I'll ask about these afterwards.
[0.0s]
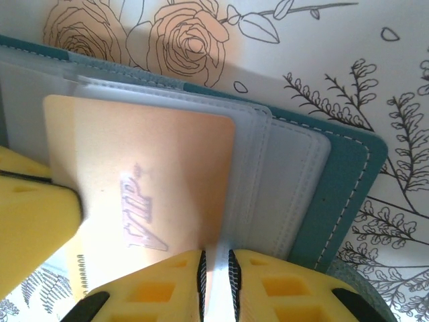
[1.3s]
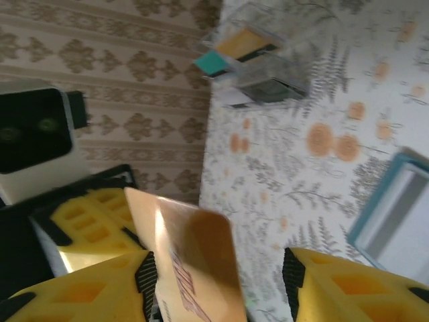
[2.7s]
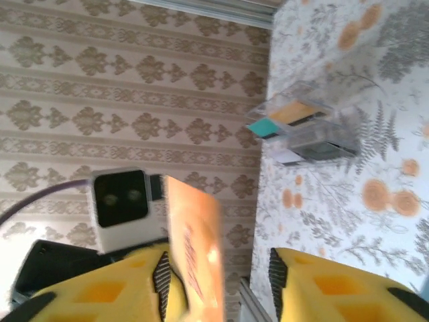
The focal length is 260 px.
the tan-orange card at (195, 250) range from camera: 111 millimetres
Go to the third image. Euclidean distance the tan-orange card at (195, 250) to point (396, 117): 307 millimetres
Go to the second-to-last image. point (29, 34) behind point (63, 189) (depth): 355 millimetres
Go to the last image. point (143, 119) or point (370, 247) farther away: Point (143, 119)
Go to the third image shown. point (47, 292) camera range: 63 millimetres
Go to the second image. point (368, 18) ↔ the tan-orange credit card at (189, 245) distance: 289 millimetres
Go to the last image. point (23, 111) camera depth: 593 millimetres
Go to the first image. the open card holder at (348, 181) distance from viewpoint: 69 millimetres
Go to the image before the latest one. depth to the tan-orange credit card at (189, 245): 87 millimetres
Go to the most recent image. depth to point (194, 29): 668 millimetres
